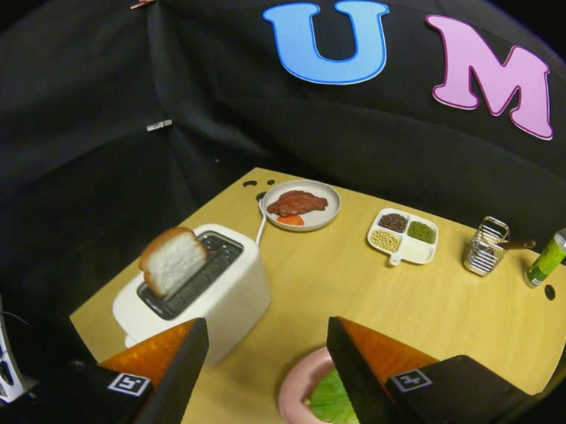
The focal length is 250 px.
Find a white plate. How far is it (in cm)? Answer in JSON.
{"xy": [325, 217], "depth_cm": 61.1}
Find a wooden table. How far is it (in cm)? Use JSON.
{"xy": [458, 302], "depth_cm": 36.0}
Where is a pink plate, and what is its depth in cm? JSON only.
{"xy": [295, 397], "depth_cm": 28.2}
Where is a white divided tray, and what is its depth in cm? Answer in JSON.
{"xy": [404, 237], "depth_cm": 50.1}
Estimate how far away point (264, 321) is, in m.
0.412
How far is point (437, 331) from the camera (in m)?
0.329
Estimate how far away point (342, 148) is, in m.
0.650
